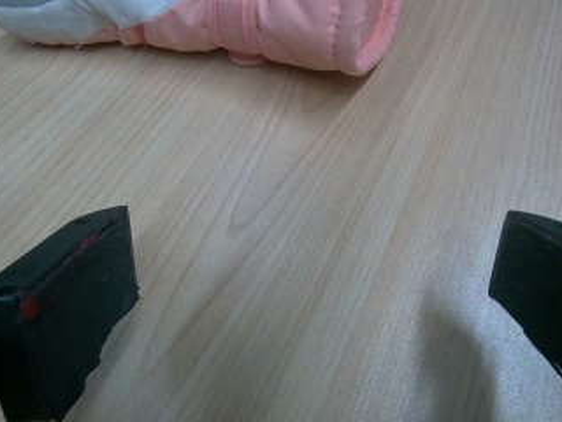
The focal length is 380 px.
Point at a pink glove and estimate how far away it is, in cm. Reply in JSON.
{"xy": [315, 34], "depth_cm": 13.6}
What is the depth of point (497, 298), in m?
0.090
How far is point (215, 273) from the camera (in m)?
0.118
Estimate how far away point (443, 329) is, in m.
0.104
